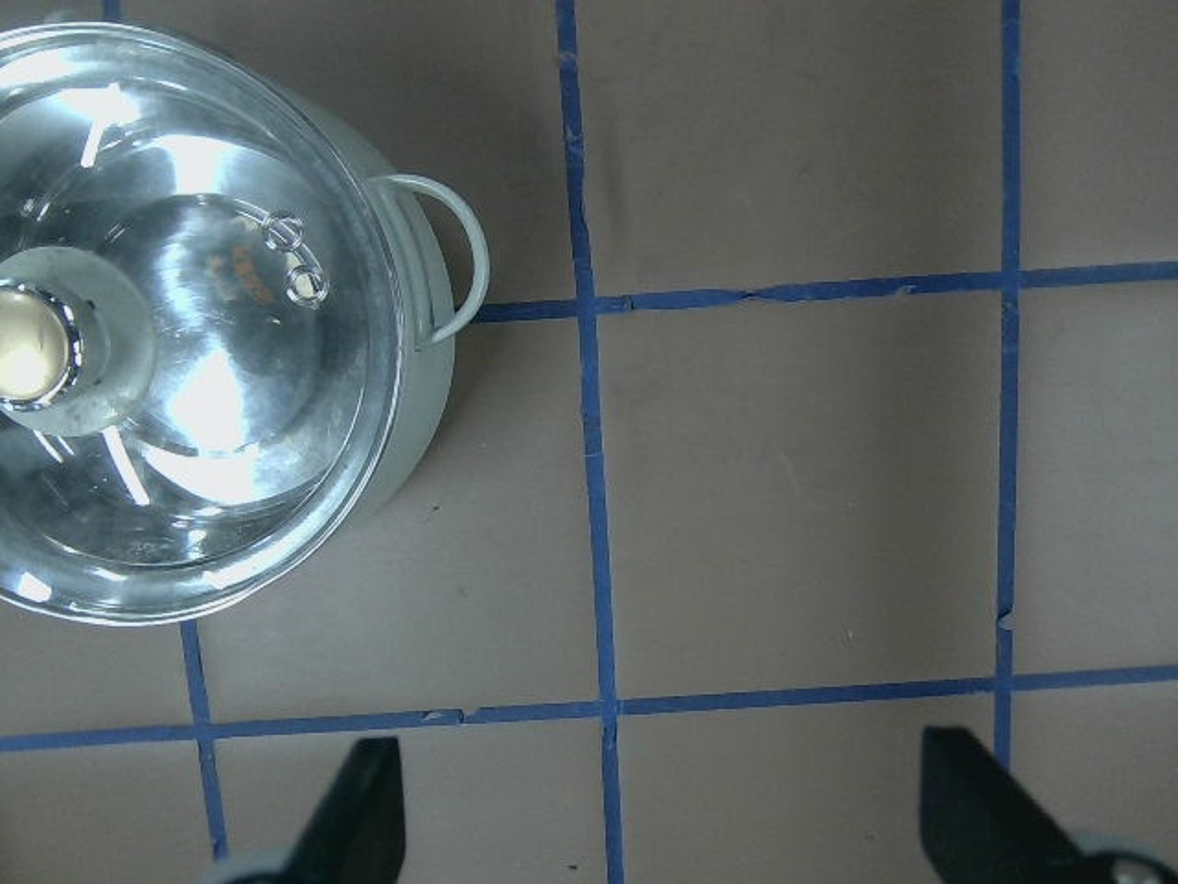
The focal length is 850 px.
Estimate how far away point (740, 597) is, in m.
0.500
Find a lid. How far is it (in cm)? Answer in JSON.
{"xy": [203, 302], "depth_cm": 42.2}
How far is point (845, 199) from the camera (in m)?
0.465
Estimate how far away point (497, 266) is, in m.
0.470
